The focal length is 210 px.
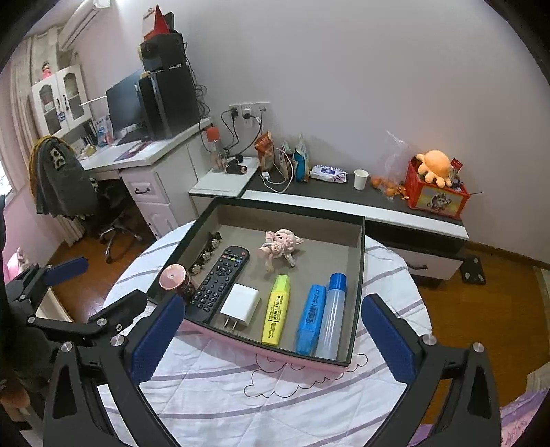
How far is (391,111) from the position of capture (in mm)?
769

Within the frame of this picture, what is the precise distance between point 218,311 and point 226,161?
3.325 ft

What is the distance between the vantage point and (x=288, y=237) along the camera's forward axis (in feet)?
1.08

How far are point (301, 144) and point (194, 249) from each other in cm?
86.8

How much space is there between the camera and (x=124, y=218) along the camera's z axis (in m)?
1.64

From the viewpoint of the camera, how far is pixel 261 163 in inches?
43.75

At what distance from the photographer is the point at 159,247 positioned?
39.5 cm

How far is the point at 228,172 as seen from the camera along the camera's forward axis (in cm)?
111.5

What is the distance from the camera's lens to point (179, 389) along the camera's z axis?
209 mm

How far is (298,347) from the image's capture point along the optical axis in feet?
0.77

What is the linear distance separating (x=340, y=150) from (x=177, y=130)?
0.85 metres

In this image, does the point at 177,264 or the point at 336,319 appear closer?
the point at 336,319

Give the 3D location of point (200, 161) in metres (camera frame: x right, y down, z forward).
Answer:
(-0.402, -0.422, 1.104)

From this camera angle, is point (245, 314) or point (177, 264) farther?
point (177, 264)

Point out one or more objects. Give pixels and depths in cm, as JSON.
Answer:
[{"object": "yellow highlighter", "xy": [275, 310], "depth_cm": 27.1}, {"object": "pink round tin", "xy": [173, 277], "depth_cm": 27.7}, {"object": "small doll", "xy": [280, 248], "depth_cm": 30.1}, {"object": "black remote", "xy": [220, 279], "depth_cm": 31.2}, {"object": "white charger", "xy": [239, 305], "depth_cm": 27.1}, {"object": "blue marker", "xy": [311, 318], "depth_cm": 25.6}]

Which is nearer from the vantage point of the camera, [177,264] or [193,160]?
[177,264]

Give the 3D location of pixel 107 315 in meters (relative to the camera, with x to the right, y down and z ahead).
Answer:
(-0.101, 0.049, 0.095)

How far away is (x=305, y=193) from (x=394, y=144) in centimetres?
50.2
